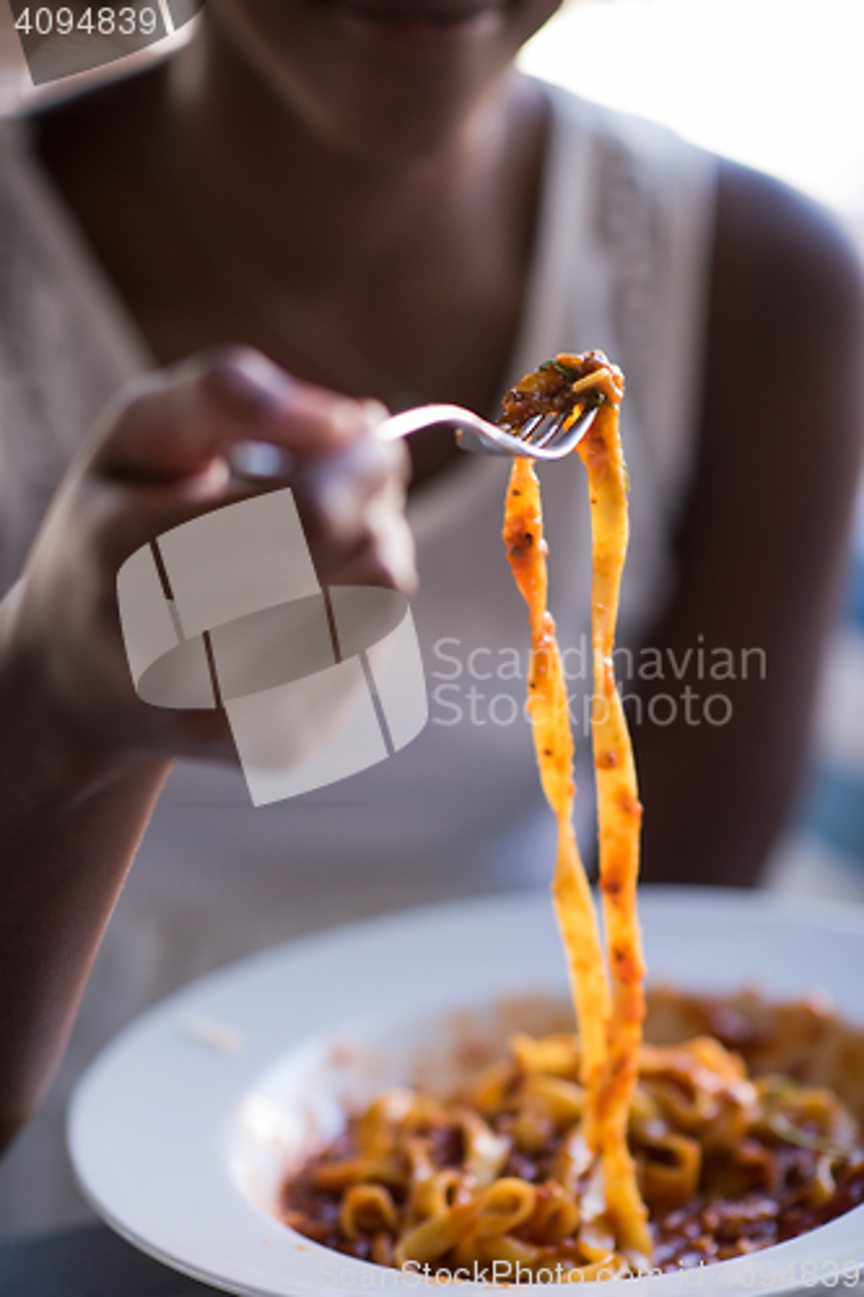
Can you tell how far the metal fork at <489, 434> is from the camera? Estimated at 674mm.
